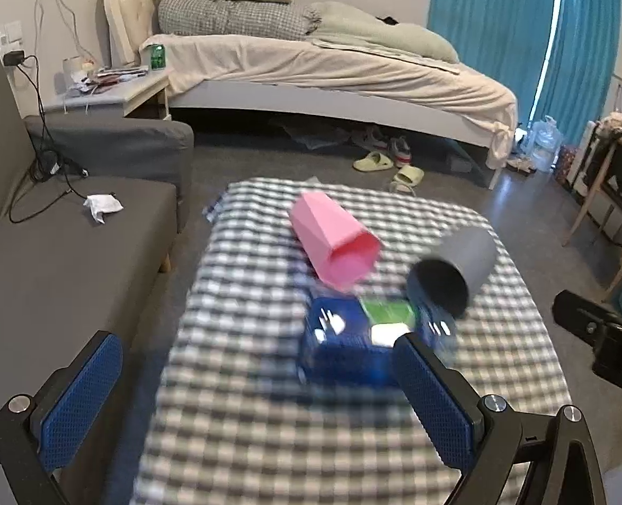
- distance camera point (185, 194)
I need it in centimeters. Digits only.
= 85.6
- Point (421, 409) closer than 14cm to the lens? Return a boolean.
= true
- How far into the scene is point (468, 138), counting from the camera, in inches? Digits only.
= 59.7
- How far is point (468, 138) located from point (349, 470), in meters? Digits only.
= 1.726
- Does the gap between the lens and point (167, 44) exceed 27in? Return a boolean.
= true
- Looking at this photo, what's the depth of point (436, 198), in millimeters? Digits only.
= 1522
